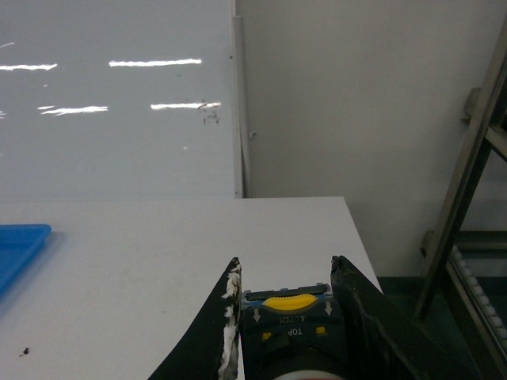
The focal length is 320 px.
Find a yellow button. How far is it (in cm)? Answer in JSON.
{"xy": [293, 302], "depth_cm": 8.8}
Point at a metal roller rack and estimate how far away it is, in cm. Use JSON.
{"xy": [444, 271], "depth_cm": 110.6}
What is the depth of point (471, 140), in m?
0.874
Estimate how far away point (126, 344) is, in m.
0.461
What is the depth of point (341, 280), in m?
0.093
